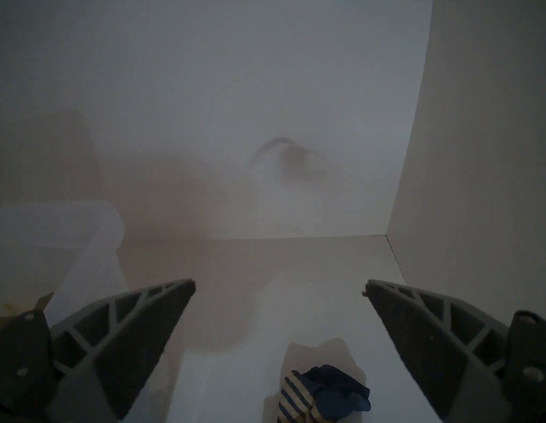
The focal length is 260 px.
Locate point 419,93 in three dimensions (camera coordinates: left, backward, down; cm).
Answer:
(-18.8, -31.1, -15.3)

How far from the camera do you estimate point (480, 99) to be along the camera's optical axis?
7.95 inches

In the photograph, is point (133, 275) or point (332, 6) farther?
point (133, 275)

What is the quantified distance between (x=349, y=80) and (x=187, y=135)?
22.9 cm

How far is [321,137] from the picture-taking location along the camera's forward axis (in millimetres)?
359

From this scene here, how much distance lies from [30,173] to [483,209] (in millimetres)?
657

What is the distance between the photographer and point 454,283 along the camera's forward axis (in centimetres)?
26.2

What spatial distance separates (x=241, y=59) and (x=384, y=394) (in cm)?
42.4

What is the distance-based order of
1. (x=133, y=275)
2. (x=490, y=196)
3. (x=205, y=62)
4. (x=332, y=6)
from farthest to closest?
1. (x=133, y=275)
2. (x=205, y=62)
3. (x=332, y=6)
4. (x=490, y=196)

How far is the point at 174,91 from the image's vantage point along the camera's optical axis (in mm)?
328

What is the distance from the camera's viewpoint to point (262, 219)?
1.487 feet

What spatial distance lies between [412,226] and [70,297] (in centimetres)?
39.2

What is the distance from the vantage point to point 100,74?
0.31 meters

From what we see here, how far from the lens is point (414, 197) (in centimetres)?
34.9

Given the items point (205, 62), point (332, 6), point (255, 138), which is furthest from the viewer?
point (255, 138)

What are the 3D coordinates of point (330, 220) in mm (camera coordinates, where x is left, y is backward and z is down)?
(-99, -448, 15)

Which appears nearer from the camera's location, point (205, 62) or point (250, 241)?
point (205, 62)

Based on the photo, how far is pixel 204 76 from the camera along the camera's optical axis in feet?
1.03

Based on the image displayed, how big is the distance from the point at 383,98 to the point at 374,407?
370mm

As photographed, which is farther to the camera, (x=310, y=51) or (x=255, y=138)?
(x=255, y=138)

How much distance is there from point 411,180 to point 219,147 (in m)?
0.28

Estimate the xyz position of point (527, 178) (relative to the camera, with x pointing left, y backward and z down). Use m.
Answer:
(-0.188, -0.159, -0.024)

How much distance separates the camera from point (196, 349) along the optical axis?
32.5 centimetres
